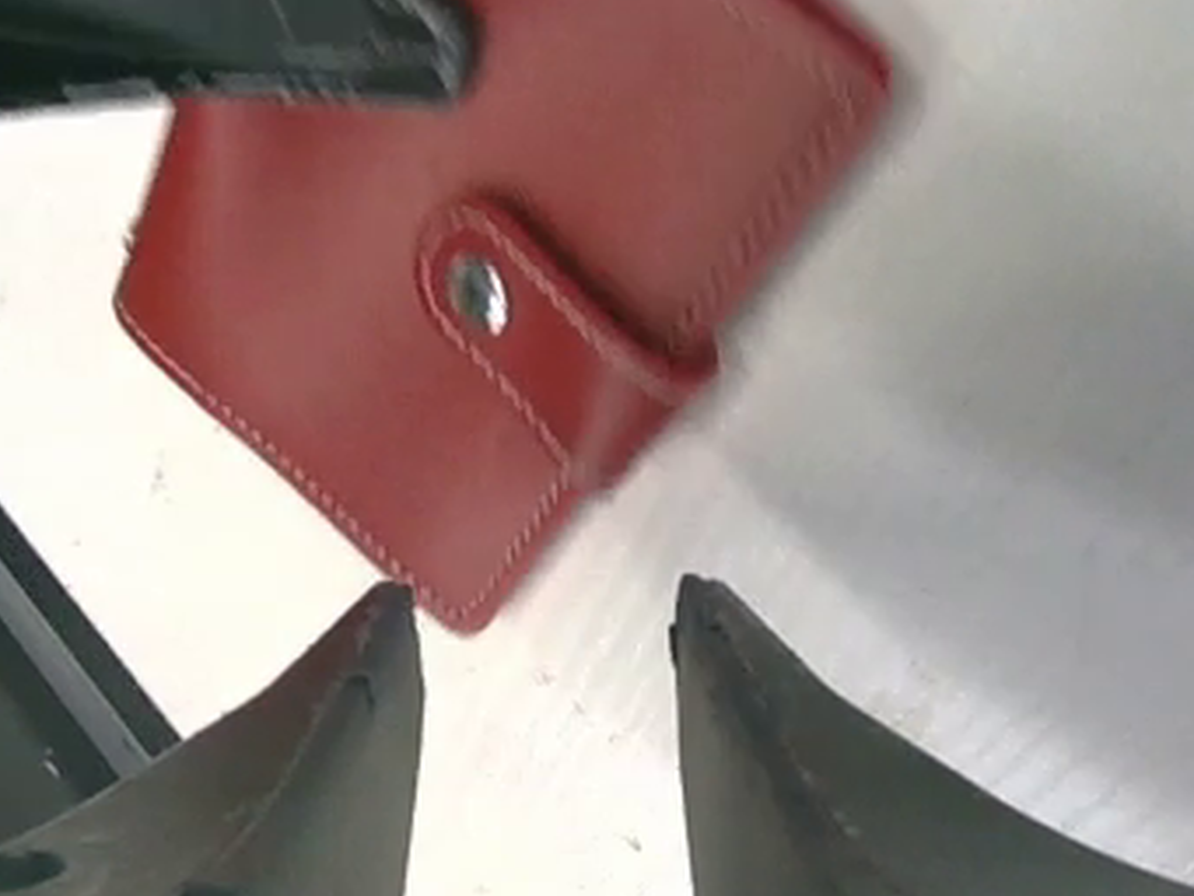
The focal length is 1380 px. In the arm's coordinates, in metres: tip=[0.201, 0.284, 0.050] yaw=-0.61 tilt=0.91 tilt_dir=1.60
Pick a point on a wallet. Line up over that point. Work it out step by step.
Wallet: at (453, 309)
Where the gripper would land: (743, 514)
Gap right in the image ≈ -0.033 m
Gap up in the image ≈ 0.027 m
Image right, in the arm's axes = (cos(yaw), sin(yaw)) = (cos(-0.61), sin(-0.61)) = (0.820, -0.573)
Image up, in the arm's axes = (-sin(yaw), cos(yaw)) = (0.573, 0.820)
Move = gap right × image right + gap up × image up = -0.033 × (0.820, -0.573) + 0.027 × (0.573, 0.820) = (-0.012, 0.041) m
Goal = tip + move = (0.201, 0.284) + (-0.012, 0.041) = (0.189, 0.325) m
Distance to move = √((-0.012)² + 0.041²) = 0.043 m
Lined up before the move (within 0.02 m)? 0.043 ≥ 0.02, so no
